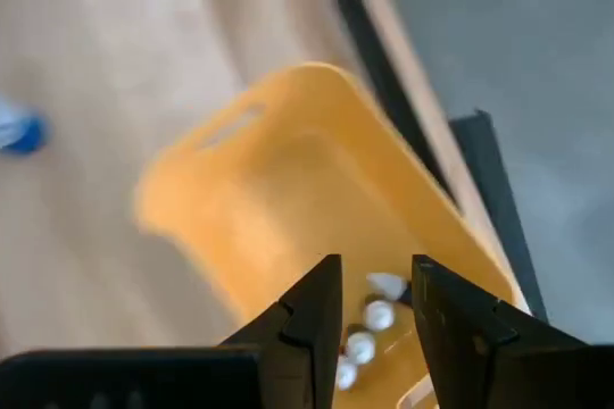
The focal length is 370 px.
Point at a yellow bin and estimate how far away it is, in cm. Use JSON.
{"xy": [295, 182], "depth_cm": 28.3}
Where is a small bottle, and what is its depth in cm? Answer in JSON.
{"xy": [9, 126], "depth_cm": 24.7}
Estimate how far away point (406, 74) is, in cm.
29.2
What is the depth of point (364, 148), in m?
0.254
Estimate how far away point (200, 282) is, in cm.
27.4
